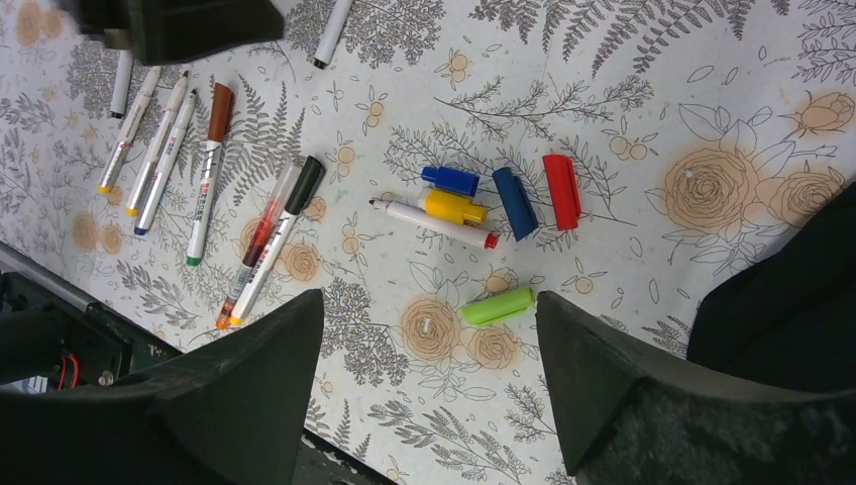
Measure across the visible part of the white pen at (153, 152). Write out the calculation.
Actual size ~ 13.2 cm
Edges: (129, 214), (186, 71)
Size in pixels = sqrt((186 - 129)**2 + (214 - 71)**2) = 154 px
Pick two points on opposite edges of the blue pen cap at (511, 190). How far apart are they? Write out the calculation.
Actual size ~ 4.0 cm
Edges: (503, 167), (528, 235)
Size in pixels = sqrt((528 - 503)**2 + (235 - 167)**2) = 72 px
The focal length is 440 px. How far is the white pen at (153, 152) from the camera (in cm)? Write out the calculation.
Distance from the camera = focal length * actual size / size in pixels = 440 * 13.2 / 154 = 37.7 cm
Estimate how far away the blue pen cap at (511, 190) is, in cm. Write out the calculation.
Distance from the camera = focal length * actual size / size in pixels = 440 * 4.0 / 72 = 24.4 cm
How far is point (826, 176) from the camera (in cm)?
19.8
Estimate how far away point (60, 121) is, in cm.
41.6
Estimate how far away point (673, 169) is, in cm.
22.1
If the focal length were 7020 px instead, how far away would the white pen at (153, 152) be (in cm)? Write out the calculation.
Distance from the camera = focal length * actual size / size in pixels = 7020 * 13.2 / 154 = 601.7 cm
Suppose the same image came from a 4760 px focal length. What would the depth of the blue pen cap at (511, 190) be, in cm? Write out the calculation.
Distance from the camera = focal length * actual size / size in pixels = 4760 * 4.0 / 72 = 264.4 cm
